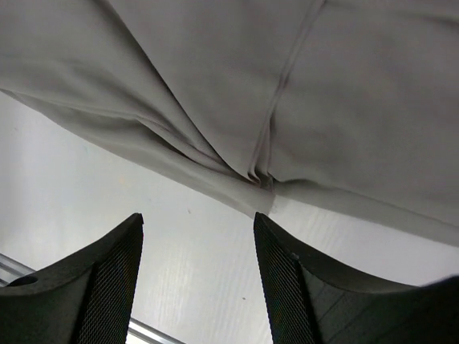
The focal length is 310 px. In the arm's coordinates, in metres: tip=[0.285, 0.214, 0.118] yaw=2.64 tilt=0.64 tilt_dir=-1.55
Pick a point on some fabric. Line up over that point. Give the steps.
Fabric: pixel (244, 91)
Going straight down, the gripper lands at: (241, 166)
Gap right in the image ≈ -0.001 m
Gap up in the image ≈ 0.054 m
Image right, in the arm's axes = (cos(yaw), sin(yaw)) = (cos(2.64), sin(2.64)) = (-0.877, 0.481)
Image up, in the arm's axes = (-sin(yaw), cos(yaw)) = (-0.481, -0.877)
Move = gap right × image right + gap up × image up = -0.001 × (-0.877, 0.481) + 0.054 × (-0.481, -0.877) = (-0.025, -0.048) m
New position = tip + move = (0.285, 0.214) + (-0.025, -0.048) = (0.260, 0.166) m
Length of the move = √((-0.025)² + (-0.048)²) = 0.054 m
Already lined up (within 0.02 m)? 0.054 ≥ 0.02, so no
